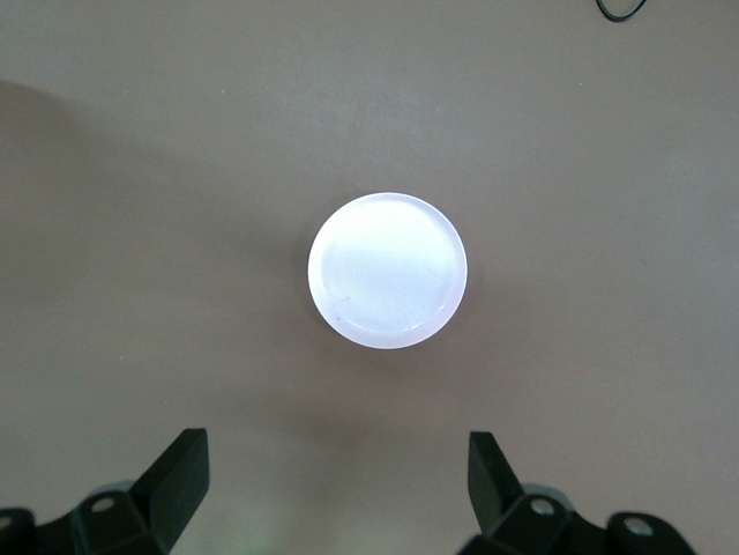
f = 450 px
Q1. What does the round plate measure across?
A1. 18.4 cm, roughly.

